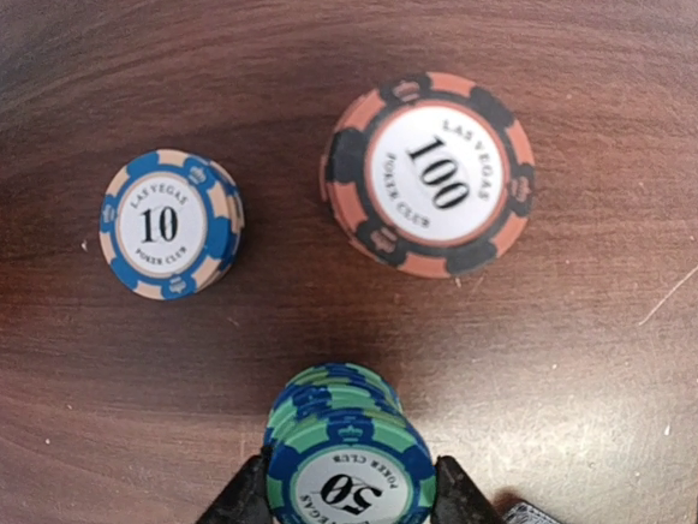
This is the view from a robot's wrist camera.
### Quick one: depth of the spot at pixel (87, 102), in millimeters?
About 112 millimeters.

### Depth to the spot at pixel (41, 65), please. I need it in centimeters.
About 11.1 centimeters.

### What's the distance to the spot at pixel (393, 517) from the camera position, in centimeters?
About 8.1 centimeters.

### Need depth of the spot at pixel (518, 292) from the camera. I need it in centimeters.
About 11.6 centimeters.

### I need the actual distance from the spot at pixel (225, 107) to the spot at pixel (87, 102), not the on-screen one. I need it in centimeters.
About 5.4 centimeters.

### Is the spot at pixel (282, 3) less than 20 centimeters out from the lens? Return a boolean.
True

